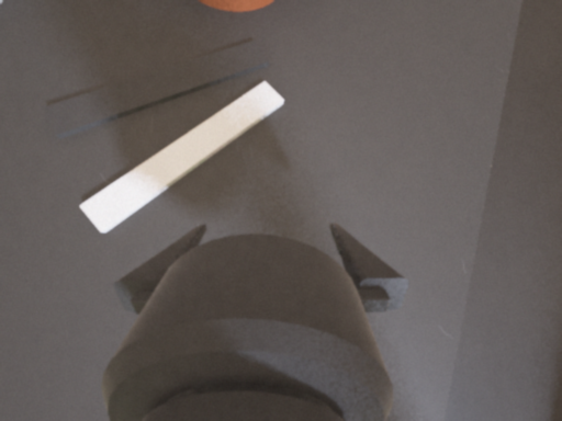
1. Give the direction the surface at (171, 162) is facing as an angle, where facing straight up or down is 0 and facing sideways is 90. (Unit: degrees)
0
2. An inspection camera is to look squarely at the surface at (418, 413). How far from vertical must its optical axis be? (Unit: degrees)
0
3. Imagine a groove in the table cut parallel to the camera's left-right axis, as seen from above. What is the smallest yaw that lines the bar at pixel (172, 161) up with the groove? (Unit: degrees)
43
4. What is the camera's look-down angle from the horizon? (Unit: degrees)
75
